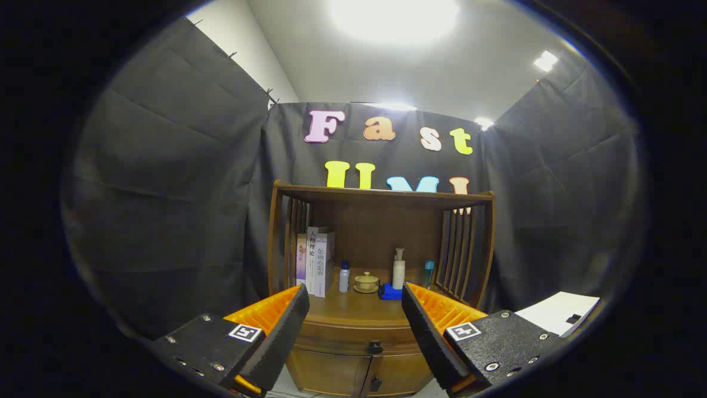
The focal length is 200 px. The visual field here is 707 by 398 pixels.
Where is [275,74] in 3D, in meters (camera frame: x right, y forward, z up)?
(-0.922, 1.731, 1.704)

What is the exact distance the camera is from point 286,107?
4.357 feet

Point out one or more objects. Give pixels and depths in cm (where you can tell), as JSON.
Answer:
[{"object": "top shelf", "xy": [384, 194], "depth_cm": 42.4}, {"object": "latch", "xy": [374, 385]}, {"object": "wooden cabinet", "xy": [360, 363]}, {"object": "tabletop", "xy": [349, 308], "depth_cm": 48.3}, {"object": "pump bottle", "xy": [398, 269], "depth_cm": 63.8}, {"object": "teal bottle", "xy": [429, 273], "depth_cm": 61.7}]

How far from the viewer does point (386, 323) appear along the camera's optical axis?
1.306ft

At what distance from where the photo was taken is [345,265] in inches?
24.38

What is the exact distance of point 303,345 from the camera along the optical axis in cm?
36.9

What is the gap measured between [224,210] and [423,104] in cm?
272.9

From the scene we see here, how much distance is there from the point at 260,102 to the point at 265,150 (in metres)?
0.51

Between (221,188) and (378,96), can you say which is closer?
(221,188)

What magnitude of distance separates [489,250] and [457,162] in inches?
42.94

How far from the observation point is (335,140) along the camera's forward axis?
4.236ft

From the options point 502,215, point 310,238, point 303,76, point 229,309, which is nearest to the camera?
point 310,238

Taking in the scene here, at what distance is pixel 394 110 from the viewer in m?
1.40

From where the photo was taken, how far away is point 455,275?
1.803 feet

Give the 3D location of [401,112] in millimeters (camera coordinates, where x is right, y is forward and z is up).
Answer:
(380, 1391, 796)

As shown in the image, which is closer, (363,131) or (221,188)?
(221,188)

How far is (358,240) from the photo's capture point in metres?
0.74

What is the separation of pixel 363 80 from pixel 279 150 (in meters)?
1.81
